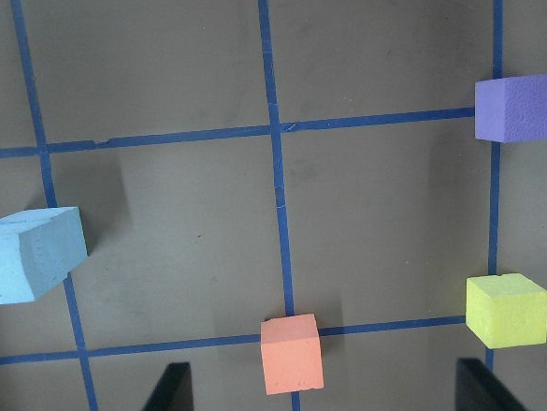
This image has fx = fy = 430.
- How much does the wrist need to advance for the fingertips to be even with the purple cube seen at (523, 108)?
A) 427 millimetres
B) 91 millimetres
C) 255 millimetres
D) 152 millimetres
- C) 255 millimetres
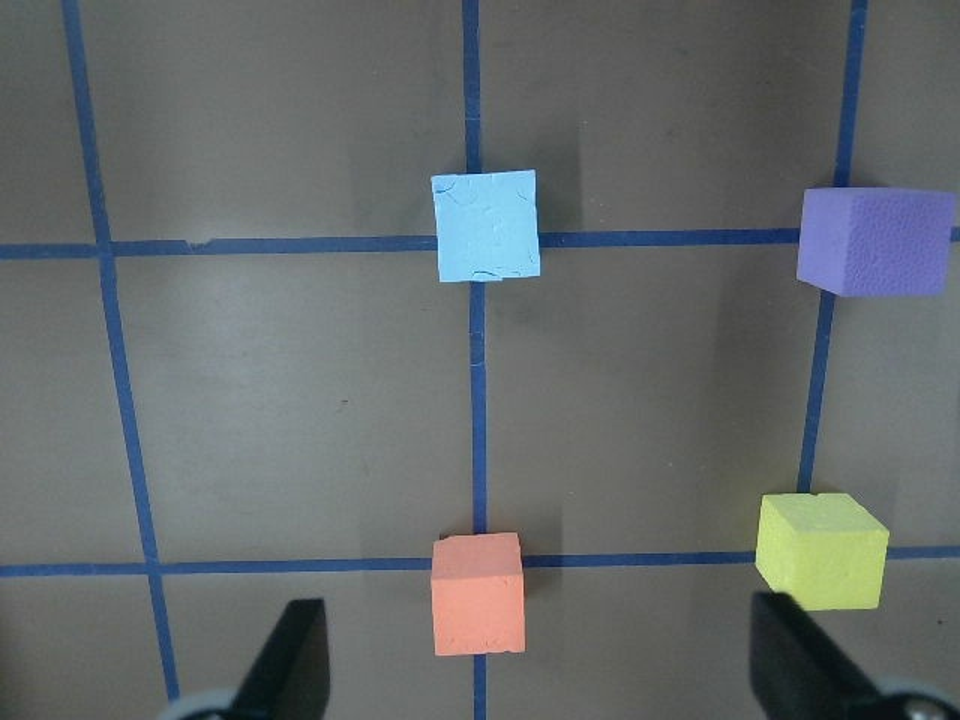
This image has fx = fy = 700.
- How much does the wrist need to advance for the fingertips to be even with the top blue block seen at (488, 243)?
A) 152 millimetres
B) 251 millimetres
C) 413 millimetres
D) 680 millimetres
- B) 251 millimetres
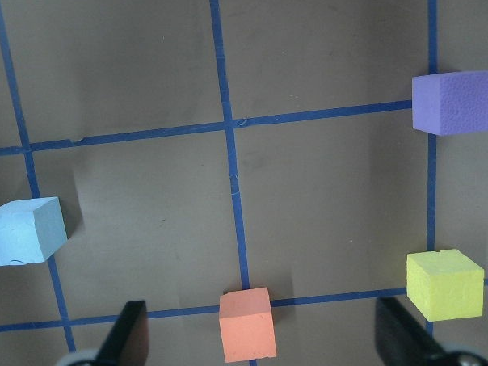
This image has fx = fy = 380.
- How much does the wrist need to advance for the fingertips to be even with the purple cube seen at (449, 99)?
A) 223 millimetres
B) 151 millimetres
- A) 223 millimetres
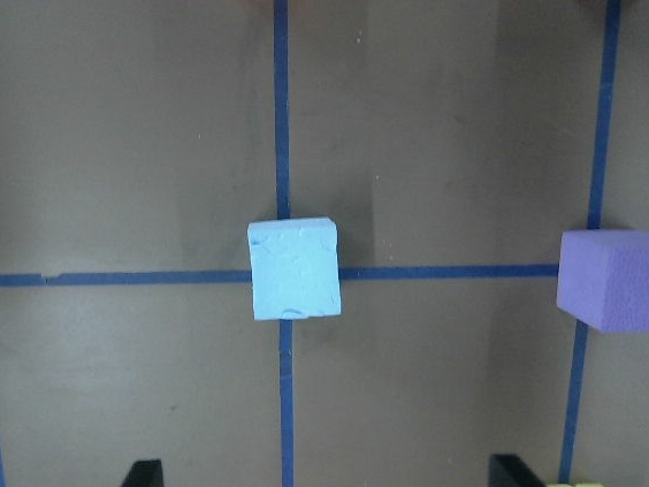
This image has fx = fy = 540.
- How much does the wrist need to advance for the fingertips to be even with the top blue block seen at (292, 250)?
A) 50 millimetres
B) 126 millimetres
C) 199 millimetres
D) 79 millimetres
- C) 199 millimetres
